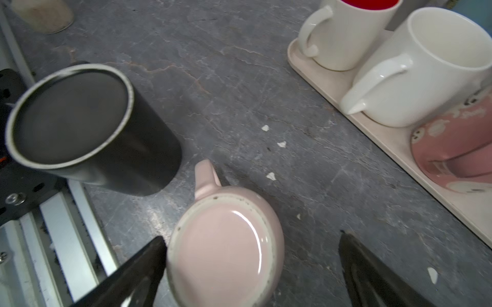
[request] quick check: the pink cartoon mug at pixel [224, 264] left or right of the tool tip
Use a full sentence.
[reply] From the hand's current position, the pink cartoon mug at pixel [224, 264] is to the left.
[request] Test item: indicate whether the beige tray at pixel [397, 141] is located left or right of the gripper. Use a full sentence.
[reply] Relative to the end effector, the beige tray at pixel [397, 141] falls on the right.
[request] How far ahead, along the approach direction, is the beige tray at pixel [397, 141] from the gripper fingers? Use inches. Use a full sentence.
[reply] To be level with the beige tray at pixel [397, 141], the gripper must still advance 5.3 inches.
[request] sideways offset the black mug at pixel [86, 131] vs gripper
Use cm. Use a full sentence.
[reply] To be in line with the black mug at pixel [86, 131], the fingertips should slide 10.8 centimeters to the left.
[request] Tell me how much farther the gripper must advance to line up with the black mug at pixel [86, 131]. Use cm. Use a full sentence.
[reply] The fingertips would come level with the black mug at pixel [86, 131] after a forward move of 4.6 centimeters.
